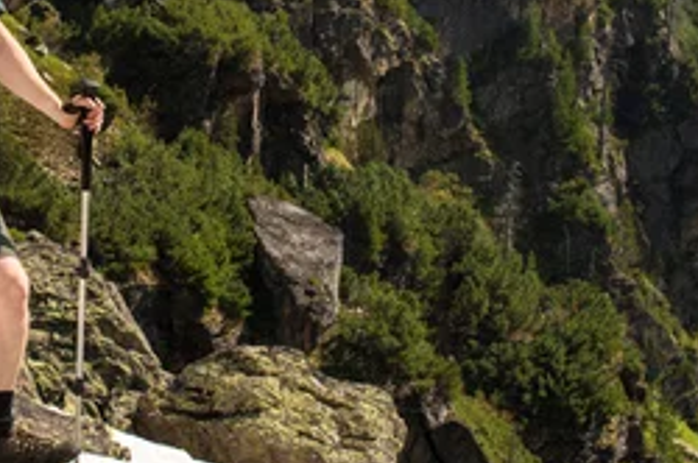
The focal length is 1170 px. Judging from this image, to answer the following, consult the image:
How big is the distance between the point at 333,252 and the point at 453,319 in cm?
1583

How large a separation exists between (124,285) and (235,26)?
1185 inches

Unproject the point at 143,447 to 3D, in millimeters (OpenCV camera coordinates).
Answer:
(-2370, 2496, 13555)

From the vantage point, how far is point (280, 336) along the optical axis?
132ft

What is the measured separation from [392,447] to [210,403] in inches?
115

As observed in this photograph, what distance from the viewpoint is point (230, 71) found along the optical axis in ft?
192

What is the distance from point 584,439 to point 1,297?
54.9 m

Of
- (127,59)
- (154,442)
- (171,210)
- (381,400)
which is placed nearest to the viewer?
(154,442)

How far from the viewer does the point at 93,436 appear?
479 inches

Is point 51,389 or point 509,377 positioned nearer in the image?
point 51,389

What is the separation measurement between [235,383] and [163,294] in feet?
60.9

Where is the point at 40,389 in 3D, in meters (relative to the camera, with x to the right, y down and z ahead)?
(-4.13, 2.14, 15.51)

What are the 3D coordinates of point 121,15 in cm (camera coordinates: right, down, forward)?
(-1106, -1057, 5572)

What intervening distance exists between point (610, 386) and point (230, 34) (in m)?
24.8

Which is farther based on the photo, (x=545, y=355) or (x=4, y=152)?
(x=545, y=355)

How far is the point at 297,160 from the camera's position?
2554 inches

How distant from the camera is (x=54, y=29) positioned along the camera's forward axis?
54.3m

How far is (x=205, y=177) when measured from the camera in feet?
142

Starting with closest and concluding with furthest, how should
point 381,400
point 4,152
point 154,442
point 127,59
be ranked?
point 154,442, point 381,400, point 4,152, point 127,59

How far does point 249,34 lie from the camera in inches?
2362

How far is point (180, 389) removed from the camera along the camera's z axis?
16706 mm

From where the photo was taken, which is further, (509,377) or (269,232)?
(509,377)

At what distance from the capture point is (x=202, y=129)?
186 ft
